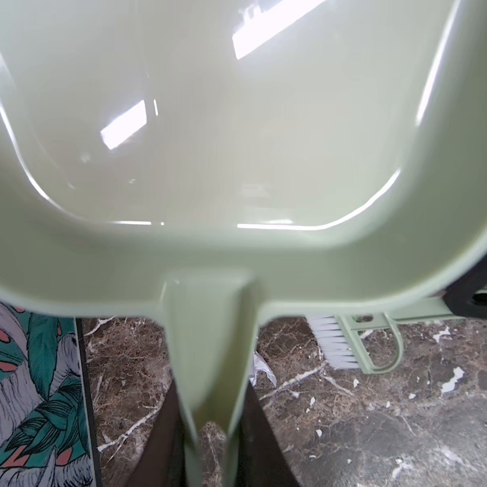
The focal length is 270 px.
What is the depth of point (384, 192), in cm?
7.0
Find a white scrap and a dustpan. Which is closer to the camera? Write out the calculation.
White scrap: at (447, 388), depth ~ 29.3 cm
Dustpan: at (209, 166), depth ~ 7.0 cm
Compare the depths: 7.0 < 29.3
Answer: dustpan
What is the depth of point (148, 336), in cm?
43.8
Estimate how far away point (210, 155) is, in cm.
6.9
